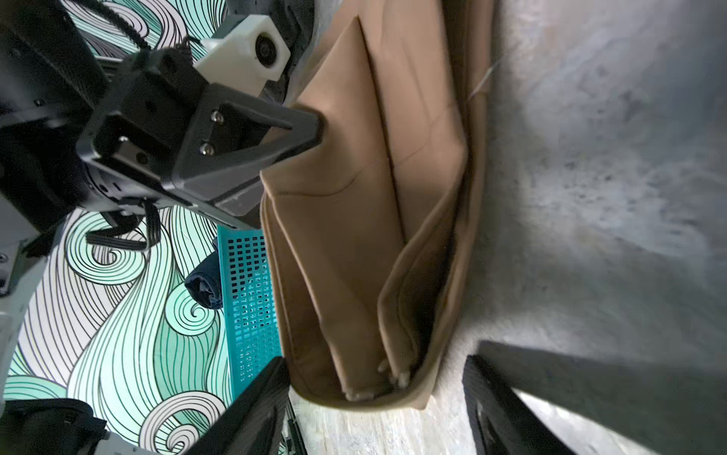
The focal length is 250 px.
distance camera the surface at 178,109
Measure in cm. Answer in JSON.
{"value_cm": 14.5}
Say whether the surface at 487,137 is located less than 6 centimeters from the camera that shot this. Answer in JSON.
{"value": false}
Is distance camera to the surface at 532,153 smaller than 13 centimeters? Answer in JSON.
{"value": true}
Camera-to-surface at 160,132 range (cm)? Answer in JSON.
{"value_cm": 13.6}
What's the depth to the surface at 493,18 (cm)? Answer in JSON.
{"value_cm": 7.7}
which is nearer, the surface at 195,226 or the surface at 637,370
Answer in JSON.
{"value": "surface at 637,370"}
